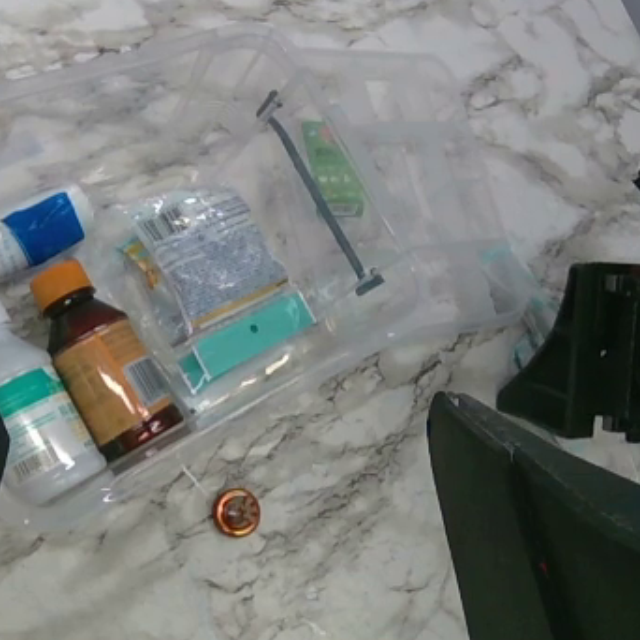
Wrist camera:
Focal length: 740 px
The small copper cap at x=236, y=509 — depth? about 39.5cm
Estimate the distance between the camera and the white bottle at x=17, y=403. about 32.6cm
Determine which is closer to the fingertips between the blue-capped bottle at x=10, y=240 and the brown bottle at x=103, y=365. the brown bottle
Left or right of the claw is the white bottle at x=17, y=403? left
